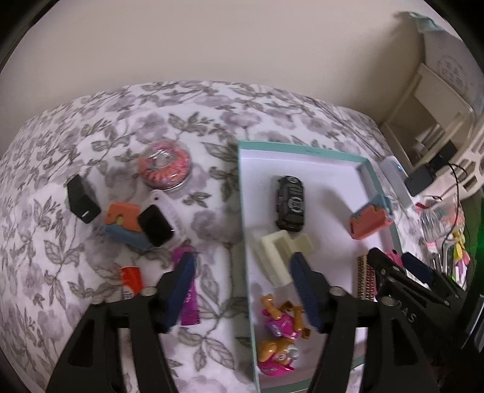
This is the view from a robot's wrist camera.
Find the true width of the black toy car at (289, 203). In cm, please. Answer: about 3.4 cm
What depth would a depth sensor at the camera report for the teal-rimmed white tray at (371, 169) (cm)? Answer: about 25.9 cm
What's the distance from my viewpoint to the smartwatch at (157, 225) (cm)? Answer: about 15.8 cm
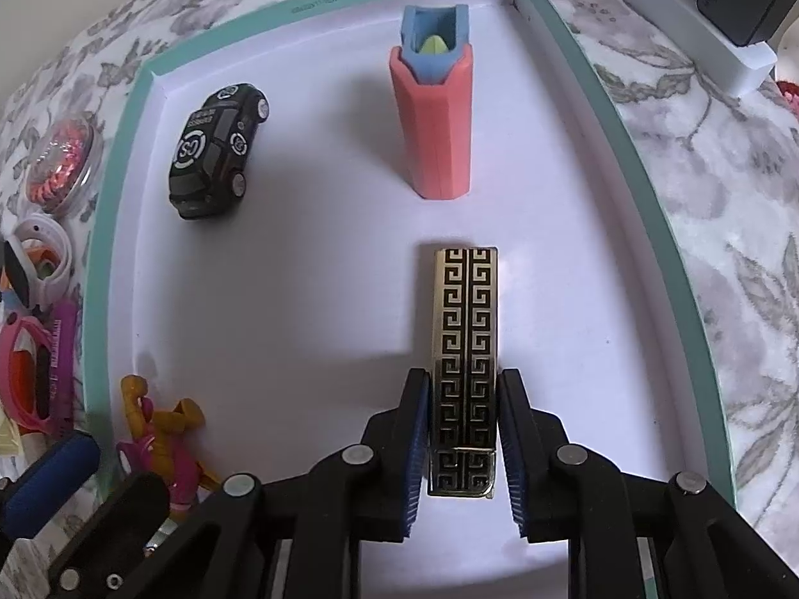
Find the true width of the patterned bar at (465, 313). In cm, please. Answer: about 2.0 cm
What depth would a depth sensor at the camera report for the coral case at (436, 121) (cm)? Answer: about 10.2 cm
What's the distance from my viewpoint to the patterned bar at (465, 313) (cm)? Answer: about 12.2 cm
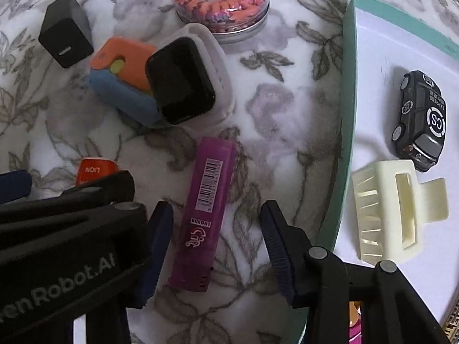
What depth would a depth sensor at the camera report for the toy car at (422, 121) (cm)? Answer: about 10.3 cm
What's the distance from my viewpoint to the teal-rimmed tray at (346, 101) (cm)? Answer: about 12.3 cm
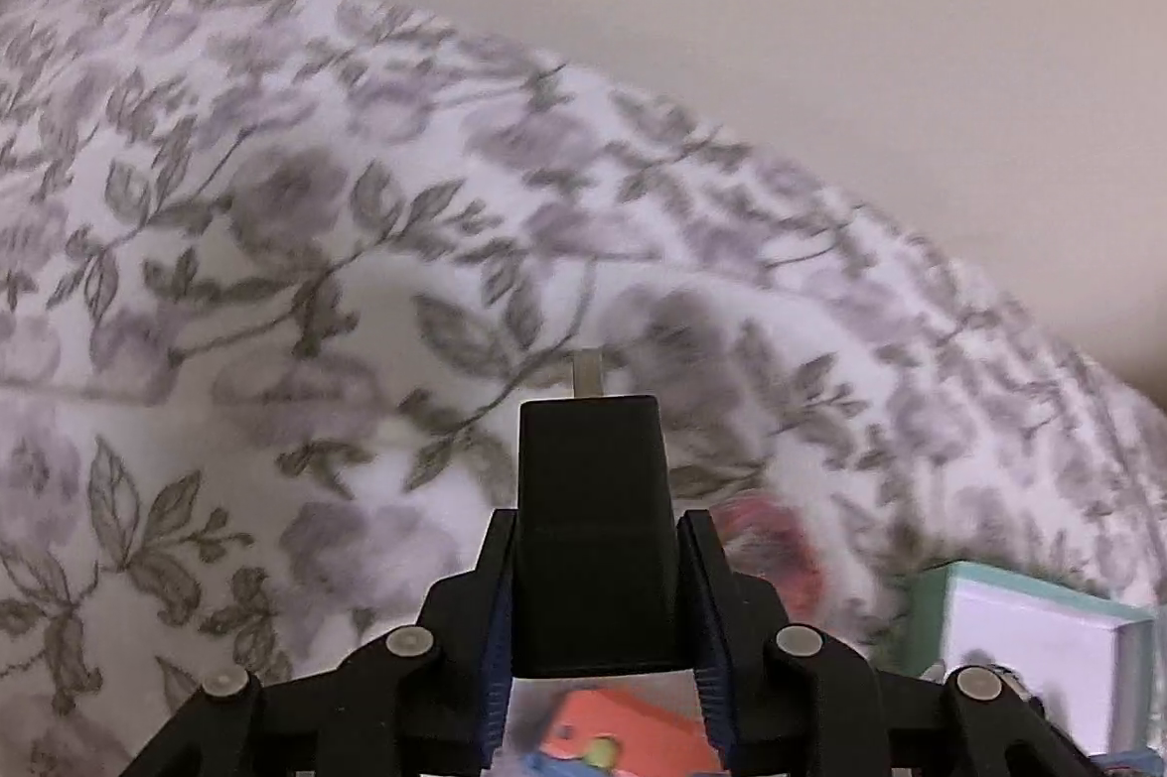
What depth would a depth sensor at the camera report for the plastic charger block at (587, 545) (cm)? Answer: about 10.2 cm
